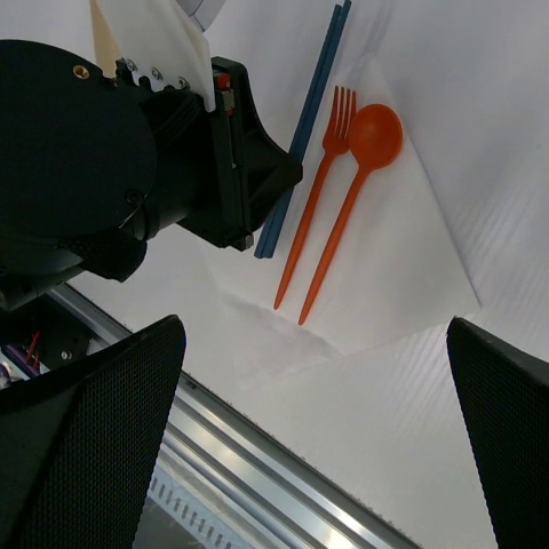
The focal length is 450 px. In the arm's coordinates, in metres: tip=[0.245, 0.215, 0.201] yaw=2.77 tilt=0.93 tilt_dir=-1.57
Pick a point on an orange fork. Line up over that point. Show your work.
Orange fork: at (335, 143)
Where the gripper would land: (432, 292)
Gap right in the picture ≈ -0.071 m
Gap up in the picture ≈ 0.110 m
Picture right, in the arm's axes = (cos(yaw), sin(yaw)) = (cos(2.77), sin(2.77)) = (-0.932, 0.363)
Picture up, in the arm's axes = (-sin(yaw), cos(yaw)) = (-0.363, -0.932)
Move = gap right * picture right + gap up * picture up = -0.071 * (-0.932, 0.363) + 0.110 * (-0.363, -0.932) = (0.026, -0.128) m
Target = tip + move = (0.245, 0.215) + (0.026, -0.128) = (0.271, 0.087) m
Length of the move = sqrt(0.026^2 + (-0.128)^2) = 0.131 m
Lined up before moving (within 0.02 m)? 0.131 >= 0.02, so no
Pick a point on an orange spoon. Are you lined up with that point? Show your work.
Orange spoon: at (376, 130)
Where the gripper would land: (432, 292)
Gap right in the picture ≈ -0.035 m
Gap up in the picture ≈ 0.112 m
Picture right, in the arm's axes = (cos(yaw), sin(yaw)) = (cos(2.77), sin(2.77)) = (-0.932, 0.363)
Picture up, in the arm's axes = (-sin(yaw), cos(yaw)) = (-0.363, -0.932)
Move = gap right * picture right + gap up * picture up = -0.035 * (-0.932, 0.363) + 0.112 * (-0.363, -0.932) = (-0.008, -0.117) m
Target = tip + move = (0.245, 0.215) + (-0.008, -0.117) = (0.237, 0.098) m
Length of the move = sqrt((-0.008)^2 + (-0.117)^2) = 0.117 m
Lined up (within 0.02 m)? 0.117 >= 0.02, so no
